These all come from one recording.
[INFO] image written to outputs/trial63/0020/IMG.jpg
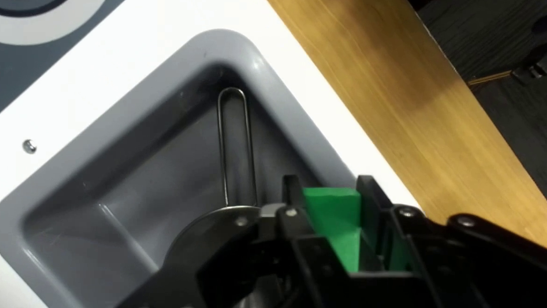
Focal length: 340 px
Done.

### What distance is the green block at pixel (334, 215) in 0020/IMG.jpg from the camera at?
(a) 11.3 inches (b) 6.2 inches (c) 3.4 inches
b

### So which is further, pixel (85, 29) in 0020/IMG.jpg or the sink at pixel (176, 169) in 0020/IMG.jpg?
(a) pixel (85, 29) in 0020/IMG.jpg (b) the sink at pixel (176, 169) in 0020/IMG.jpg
b

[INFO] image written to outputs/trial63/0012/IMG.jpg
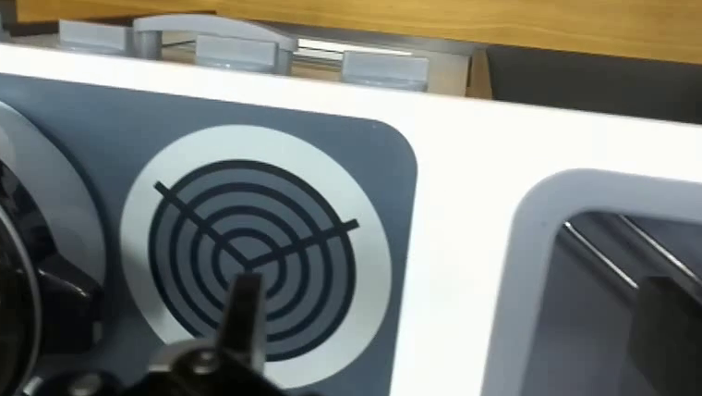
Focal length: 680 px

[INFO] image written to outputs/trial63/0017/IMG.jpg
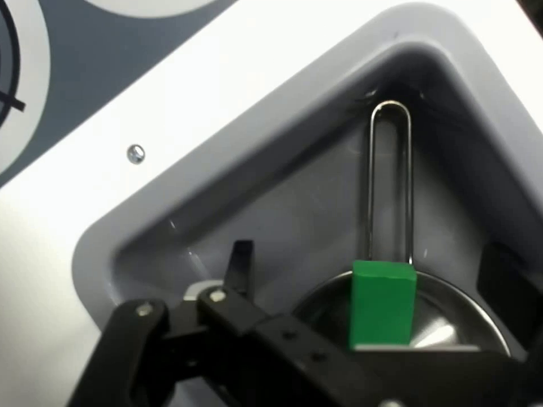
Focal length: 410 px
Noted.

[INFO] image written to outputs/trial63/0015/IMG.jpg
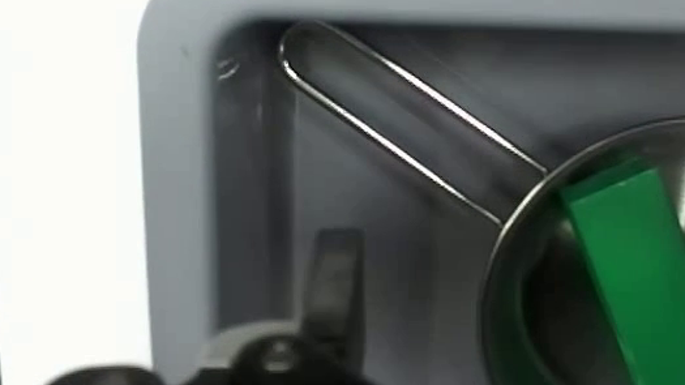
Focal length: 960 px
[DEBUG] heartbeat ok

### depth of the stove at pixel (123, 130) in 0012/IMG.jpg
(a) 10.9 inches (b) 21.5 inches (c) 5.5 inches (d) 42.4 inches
a

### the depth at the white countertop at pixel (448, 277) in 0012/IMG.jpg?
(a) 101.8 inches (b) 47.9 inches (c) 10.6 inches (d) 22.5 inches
c

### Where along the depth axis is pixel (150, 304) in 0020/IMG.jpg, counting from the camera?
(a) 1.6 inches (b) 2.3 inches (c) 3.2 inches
c

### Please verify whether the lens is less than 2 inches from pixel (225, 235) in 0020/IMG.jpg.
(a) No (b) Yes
a

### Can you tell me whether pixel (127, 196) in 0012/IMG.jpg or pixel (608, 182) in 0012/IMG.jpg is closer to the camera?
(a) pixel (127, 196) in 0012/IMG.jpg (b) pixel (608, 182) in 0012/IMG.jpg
b

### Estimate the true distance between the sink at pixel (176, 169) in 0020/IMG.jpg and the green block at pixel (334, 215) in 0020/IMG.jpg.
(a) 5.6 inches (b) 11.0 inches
a

